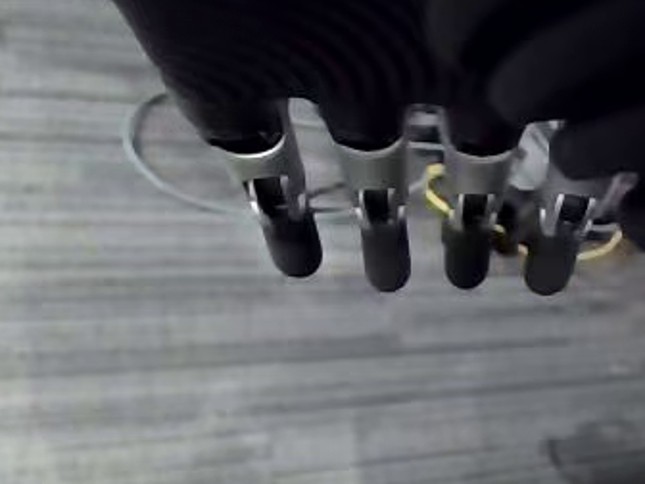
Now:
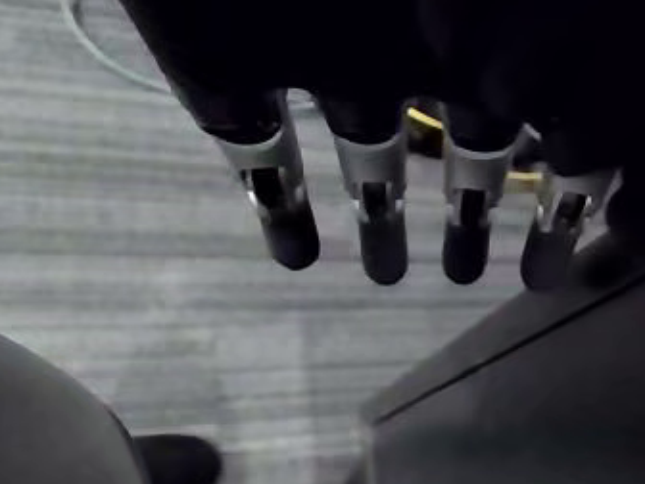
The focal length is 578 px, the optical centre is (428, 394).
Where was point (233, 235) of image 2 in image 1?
[285, 339]
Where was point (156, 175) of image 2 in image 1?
[212, 289]
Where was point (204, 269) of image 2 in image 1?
[258, 375]
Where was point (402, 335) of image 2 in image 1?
[452, 425]
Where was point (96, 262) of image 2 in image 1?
[158, 376]
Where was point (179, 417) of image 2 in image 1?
out of view
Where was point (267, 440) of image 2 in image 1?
out of view
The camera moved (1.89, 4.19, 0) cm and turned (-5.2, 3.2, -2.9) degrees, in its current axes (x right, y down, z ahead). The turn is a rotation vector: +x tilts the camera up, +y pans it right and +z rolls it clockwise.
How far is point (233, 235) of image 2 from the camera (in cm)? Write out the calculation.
Match in image 1: (285, 339)
Lens distortion: small
Corrected for the turn = (285, 339) rotated by (5.2, -3.2, 2.9) degrees = (252, 276)
Parallax in y = 276 - 235 = 41 px
Pixels from centre = 276 - 394 = -118 px
Depth = (focal length × move down - pixels from centre × move ahead) / parallax = (578 × 4.19 - (-118) × 0) / 41 = (2421.82 - 0) / 41 = 2421.82 / 41 = 59.1 cm
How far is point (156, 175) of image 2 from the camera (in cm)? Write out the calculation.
Match in image 1: (212, 289)
Lens distortion: small
Corrected for the turn = (212, 289) rotated by (5.2, -3.2, 2.9) degrees = (176, 218)
Parallax in y = 218 - 175 = 43 px
Pixels from centre = 218 - 394 = -176 px
Depth = (focal length × move down - pixels from centre × move ahead) / parallax = (578 × 4.19 - (-176) × 0) / 43 = (2421.82 - 0) / 43 = 2421.82 / 43 = 56.3 cm
